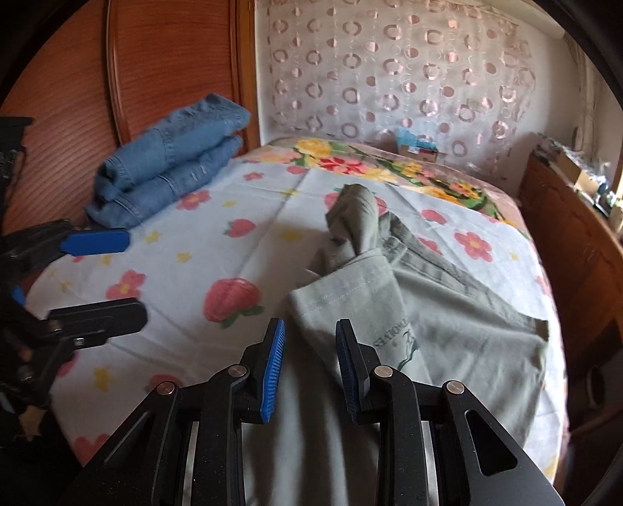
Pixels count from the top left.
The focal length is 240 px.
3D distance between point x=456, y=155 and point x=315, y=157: 129.2 centimetres.
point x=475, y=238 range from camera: 25.2 centimetres.
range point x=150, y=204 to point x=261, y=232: 17.2 centimetres.
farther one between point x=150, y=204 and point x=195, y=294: Point x=150, y=204.
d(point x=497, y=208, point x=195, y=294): 123.7 centimetres.
